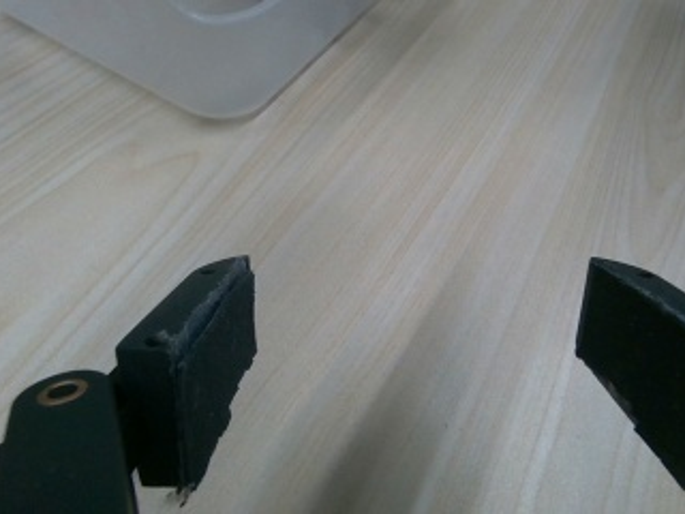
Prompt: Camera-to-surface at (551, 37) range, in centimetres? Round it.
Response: 24 centimetres

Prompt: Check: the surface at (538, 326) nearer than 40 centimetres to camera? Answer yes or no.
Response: Yes

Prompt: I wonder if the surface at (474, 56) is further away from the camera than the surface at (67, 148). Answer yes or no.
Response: Yes

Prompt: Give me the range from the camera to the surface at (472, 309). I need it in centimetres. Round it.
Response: 16 centimetres

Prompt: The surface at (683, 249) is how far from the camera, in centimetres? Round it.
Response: 18 centimetres

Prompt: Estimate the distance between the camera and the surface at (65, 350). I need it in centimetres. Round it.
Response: 14 centimetres

